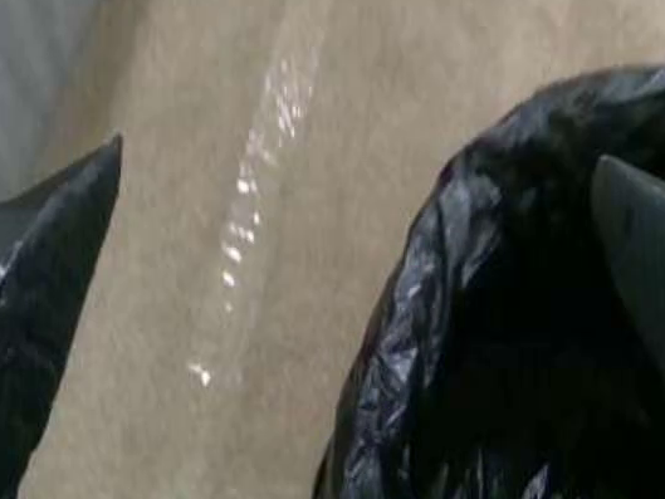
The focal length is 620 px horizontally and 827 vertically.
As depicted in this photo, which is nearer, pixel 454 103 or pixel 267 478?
pixel 267 478

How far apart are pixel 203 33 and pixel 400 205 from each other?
222mm

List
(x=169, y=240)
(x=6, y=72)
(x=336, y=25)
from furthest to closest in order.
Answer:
1. (x=336, y=25)
2. (x=169, y=240)
3. (x=6, y=72)

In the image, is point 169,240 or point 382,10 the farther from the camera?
point 382,10

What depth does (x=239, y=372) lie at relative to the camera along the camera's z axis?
476 mm

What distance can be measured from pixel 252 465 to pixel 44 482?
15.0 centimetres

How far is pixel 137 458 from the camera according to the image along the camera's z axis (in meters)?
0.46

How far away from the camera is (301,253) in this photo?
506 mm

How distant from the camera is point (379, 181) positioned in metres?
0.53

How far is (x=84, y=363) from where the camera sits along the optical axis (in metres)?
0.47

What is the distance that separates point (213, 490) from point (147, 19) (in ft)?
1.07

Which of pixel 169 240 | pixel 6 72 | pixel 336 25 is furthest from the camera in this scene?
pixel 336 25

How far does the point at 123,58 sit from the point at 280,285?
22.3cm

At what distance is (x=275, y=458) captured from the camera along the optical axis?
1.505ft

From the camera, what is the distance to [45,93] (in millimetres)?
496

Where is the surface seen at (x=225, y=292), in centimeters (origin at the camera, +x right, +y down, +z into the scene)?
(-8.5, 2.5, 49.4)

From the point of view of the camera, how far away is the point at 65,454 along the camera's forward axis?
1.485 feet

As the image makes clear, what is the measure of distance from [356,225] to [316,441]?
5.31 inches

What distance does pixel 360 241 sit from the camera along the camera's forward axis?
51.0 cm

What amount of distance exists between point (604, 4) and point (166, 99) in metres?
0.42

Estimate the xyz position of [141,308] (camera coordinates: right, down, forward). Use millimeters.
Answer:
(-151, 35, 487)

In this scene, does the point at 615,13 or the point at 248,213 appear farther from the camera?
the point at 615,13

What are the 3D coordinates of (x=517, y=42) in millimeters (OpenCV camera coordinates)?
(172, -145, 567)
